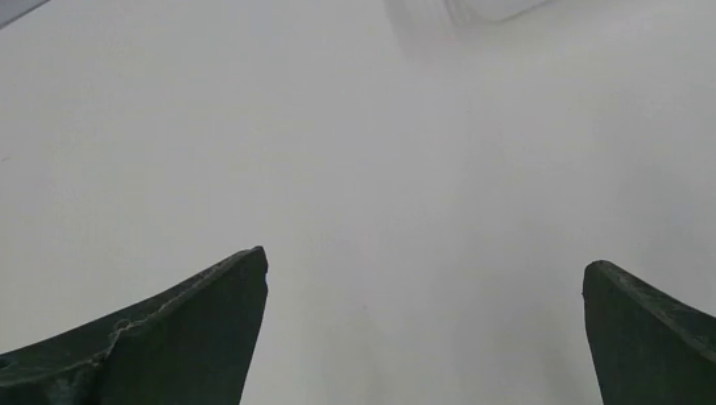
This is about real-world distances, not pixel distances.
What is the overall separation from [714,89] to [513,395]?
19.9 centimetres

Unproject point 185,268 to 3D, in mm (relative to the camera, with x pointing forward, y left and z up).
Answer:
(414, 118, -46)

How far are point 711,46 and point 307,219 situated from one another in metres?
0.265

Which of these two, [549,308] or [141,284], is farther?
[141,284]

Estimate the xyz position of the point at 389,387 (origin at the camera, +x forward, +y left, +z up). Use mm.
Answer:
(318, -18, -103)

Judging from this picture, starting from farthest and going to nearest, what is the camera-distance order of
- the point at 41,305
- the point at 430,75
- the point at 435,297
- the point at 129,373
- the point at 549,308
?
1. the point at 41,305
2. the point at 430,75
3. the point at 435,297
4. the point at 549,308
5. the point at 129,373

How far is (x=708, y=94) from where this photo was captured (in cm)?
29.0

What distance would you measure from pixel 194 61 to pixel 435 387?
13.10 inches

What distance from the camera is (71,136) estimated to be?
1.722 feet

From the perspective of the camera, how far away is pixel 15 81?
596 millimetres

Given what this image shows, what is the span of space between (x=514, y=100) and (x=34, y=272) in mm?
394

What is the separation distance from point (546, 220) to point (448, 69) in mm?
126

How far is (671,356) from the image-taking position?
0.088 metres

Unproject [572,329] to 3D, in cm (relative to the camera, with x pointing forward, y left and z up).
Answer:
(28.3, -11.1, -6.6)

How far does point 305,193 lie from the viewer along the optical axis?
39.1 centimetres

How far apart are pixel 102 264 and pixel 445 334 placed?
0.277m

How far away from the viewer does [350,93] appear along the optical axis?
40.4 cm

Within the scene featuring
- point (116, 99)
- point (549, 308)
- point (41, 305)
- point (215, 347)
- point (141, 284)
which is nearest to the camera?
point (215, 347)

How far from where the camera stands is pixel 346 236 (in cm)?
36.4

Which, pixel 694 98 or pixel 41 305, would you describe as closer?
pixel 694 98

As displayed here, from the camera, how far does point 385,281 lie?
34.1 cm

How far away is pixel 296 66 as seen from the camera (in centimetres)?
43.5

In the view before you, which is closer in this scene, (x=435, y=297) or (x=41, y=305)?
(x=435, y=297)
